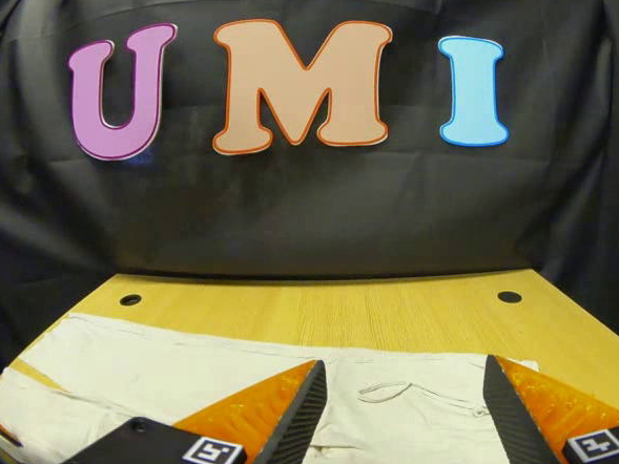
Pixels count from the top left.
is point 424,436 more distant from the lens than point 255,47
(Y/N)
N

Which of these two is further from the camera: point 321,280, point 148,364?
Point 321,280

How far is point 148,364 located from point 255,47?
679mm

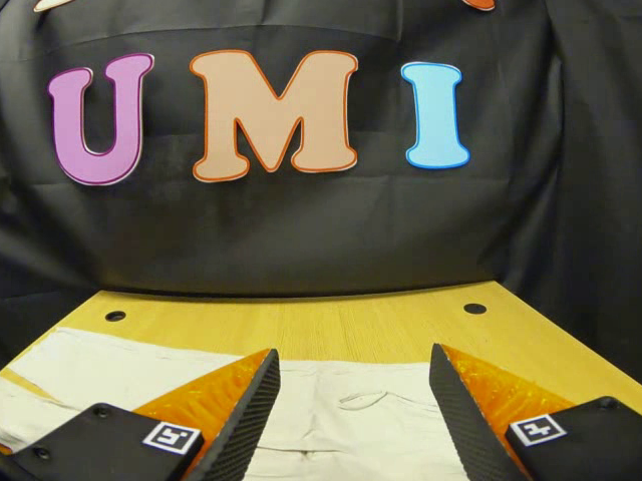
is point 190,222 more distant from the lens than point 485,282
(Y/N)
N

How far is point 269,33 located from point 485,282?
924mm

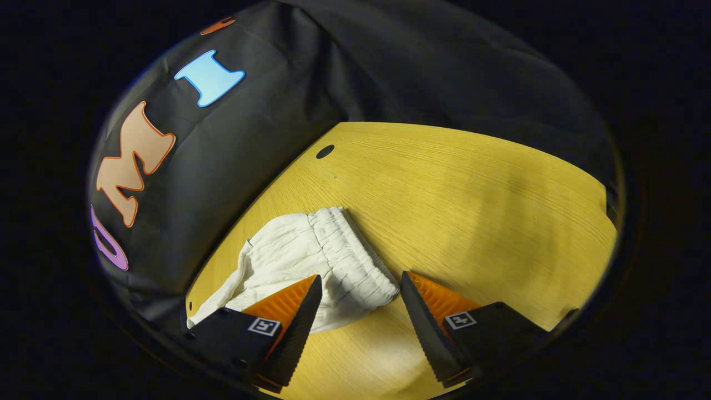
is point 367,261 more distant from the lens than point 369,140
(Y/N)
N

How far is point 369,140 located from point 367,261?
304mm

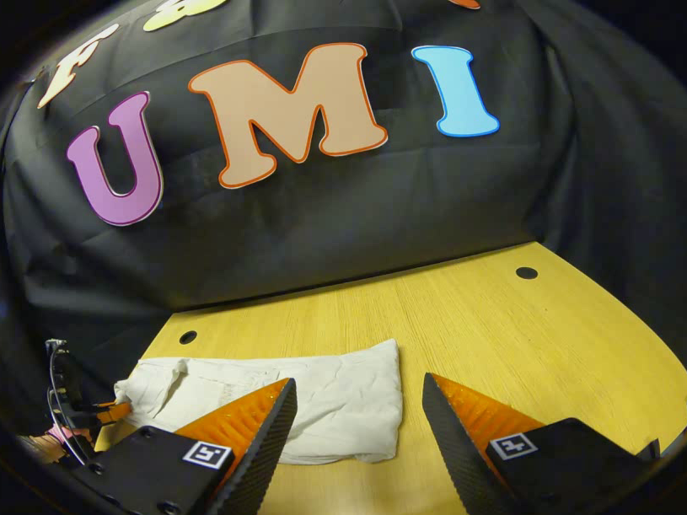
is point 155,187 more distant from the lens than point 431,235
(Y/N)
N

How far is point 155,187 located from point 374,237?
497mm

